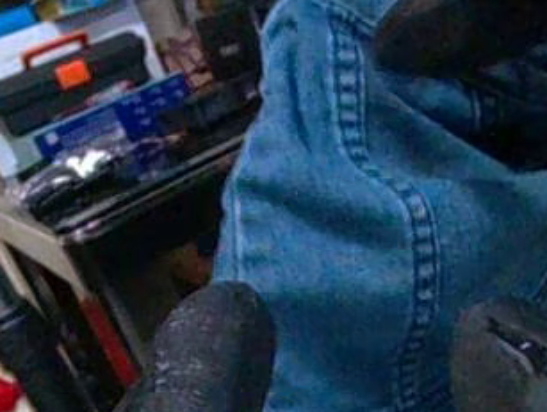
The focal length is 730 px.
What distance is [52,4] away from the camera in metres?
1.25

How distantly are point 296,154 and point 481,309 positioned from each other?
0.16 metres

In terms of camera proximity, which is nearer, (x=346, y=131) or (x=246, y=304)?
(x=246, y=304)

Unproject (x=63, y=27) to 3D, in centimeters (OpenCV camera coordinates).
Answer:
(-35.2, -29.7, 127.5)

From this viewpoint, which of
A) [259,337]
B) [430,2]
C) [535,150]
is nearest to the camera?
[259,337]

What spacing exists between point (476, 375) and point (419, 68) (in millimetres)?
157

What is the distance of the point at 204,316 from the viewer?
0.08 m

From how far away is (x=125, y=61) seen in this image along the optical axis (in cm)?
123.9

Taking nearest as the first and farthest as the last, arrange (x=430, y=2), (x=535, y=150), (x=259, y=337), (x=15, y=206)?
(x=259, y=337) → (x=430, y=2) → (x=535, y=150) → (x=15, y=206)

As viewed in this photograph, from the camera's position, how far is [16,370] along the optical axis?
1.366 ft

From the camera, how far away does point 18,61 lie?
1.24 m

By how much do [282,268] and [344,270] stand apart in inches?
0.81

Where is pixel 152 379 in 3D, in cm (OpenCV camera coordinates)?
(-1.2, 1.7, 7.2)

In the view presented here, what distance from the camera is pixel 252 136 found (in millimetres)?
257

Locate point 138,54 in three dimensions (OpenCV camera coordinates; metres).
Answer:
(-0.222, -0.248, 1.249)

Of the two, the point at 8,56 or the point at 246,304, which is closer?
the point at 246,304

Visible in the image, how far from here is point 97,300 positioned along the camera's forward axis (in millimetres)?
808

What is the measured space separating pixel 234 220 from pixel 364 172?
0.05 m

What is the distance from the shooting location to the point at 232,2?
3.768 ft

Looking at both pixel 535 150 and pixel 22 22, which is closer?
pixel 535 150

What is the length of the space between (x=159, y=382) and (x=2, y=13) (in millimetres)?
1307

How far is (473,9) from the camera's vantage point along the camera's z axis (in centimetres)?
20.5

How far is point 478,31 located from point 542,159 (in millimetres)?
80
